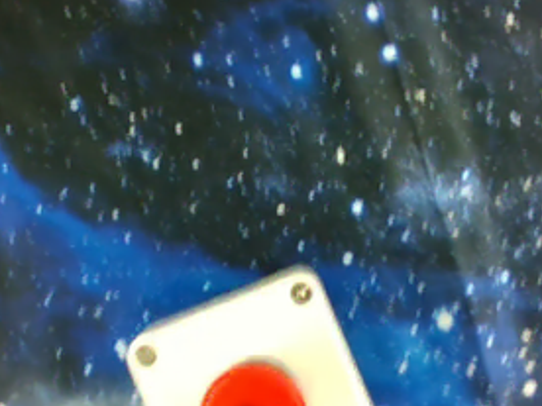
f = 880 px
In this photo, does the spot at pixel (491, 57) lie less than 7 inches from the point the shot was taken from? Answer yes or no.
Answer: No
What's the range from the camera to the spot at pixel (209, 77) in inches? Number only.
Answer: 14.6
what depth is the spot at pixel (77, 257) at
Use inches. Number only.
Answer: 14.6
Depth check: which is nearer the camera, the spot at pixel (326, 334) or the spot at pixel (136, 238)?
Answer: spot at pixel (326, 334)
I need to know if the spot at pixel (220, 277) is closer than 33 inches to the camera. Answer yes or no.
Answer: Yes
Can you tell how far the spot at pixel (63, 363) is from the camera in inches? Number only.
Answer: 14.6
